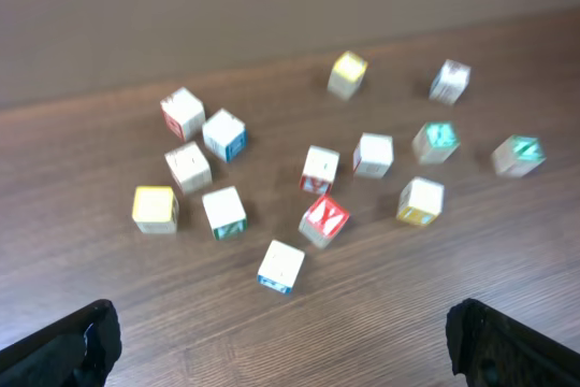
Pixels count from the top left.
In top-left-origin pixel coordinates, would checking whether the y of the plain cube at pixel [280, 267] is below the y of the pale wooden cube at pixel [519, 155] numerically return true?
1. no
2. yes
1
If a cloth were dragged sideways across the view toward the right, which would be the final one it met, the plain cube at pixel [280, 267] or the pale wooden cube at pixel [519, 155]?
1. the pale wooden cube
2. the plain cube
1
